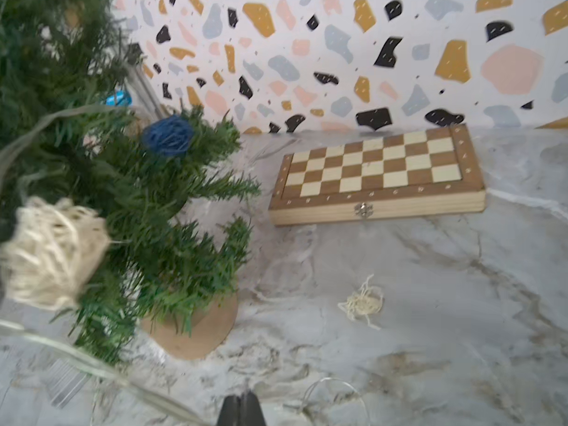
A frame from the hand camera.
the surface at (x=137, y=161) distance from lens - 24.8 cm
the surface at (x=124, y=422) distance from lens - 30.0 cm
the surface at (x=58, y=423) distance from lens - 31.6 cm
the surface at (x=483, y=218) distance from lens - 36.6 cm
the surface at (x=50, y=88) distance from lens - 17.6 cm
the surface at (x=372, y=94) distance from lens - 53.7 cm
the surface at (x=176, y=124) distance to camera - 25.8 cm
3D distance between the surface at (x=372, y=94) and the surface at (x=483, y=218) - 25.9 cm
